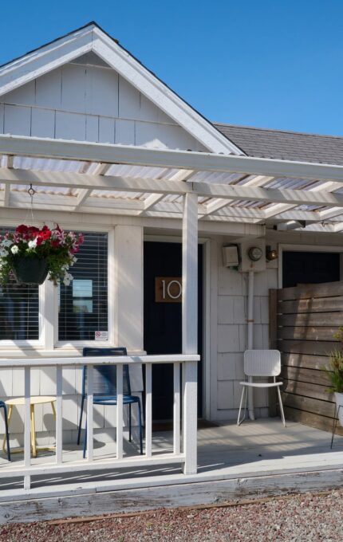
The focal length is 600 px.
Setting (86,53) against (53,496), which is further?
(86,53)

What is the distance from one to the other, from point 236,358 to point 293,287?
39.0 inches

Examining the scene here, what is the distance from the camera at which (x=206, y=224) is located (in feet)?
19.7

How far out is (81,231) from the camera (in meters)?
5.58

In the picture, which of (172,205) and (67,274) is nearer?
(67,274)

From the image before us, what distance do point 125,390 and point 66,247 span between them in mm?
1731

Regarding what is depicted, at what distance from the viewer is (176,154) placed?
3.89 metres

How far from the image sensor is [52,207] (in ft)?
17.3

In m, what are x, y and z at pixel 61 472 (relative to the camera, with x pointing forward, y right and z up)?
(3.90, -0.71, -1.30)

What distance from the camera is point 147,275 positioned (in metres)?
6.39

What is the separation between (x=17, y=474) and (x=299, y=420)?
3.37 m

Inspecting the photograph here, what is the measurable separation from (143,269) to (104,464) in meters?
2.38

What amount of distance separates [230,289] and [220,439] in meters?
1.74

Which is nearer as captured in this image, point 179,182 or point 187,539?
point 187,539

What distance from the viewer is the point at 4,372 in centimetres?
519

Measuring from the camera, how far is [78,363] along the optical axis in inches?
155

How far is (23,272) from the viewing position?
4.09 metres

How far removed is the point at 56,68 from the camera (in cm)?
604

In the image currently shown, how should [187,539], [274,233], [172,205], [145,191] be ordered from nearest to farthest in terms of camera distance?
[187,539] < [145,191] < [172,205] < [274,233]

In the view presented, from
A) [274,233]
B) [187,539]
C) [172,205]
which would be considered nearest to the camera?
[187,539]

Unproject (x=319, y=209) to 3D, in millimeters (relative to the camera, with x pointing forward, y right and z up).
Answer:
(5727, 1404, 587)

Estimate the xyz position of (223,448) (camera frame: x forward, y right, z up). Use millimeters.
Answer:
(5043, 437, -1483)

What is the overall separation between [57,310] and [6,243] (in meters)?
1.50
